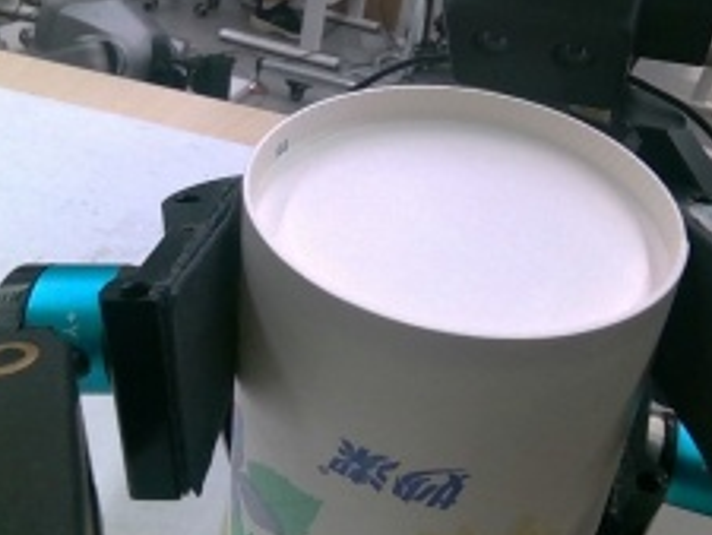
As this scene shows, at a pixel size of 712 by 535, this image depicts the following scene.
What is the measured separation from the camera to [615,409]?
0.280 ft

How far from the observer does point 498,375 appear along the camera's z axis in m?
0.076

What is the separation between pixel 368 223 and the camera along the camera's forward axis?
3.53 inches

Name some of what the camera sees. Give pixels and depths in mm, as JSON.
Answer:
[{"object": "cup", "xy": [450, 318], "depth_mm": 79}]

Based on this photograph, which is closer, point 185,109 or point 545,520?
point 545,520

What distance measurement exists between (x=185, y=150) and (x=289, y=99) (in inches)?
78.26

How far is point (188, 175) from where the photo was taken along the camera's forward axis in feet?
1.382

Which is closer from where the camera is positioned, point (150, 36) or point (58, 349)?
point (58, 349)

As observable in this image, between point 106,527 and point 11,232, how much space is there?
17.9cm

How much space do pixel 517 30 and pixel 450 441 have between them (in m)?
0.103

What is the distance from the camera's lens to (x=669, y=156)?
162 millimetres

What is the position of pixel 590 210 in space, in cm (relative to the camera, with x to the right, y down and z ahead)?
(3.3, -0.8, 9.4)

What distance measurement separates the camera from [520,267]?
0.281 ft

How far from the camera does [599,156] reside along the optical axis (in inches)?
4.02

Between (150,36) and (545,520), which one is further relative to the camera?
(150,36)

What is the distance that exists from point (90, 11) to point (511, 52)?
1.991 meters

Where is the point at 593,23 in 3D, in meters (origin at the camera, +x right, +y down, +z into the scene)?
(0.051, -0.052, 0.142)

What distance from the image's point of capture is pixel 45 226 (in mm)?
350
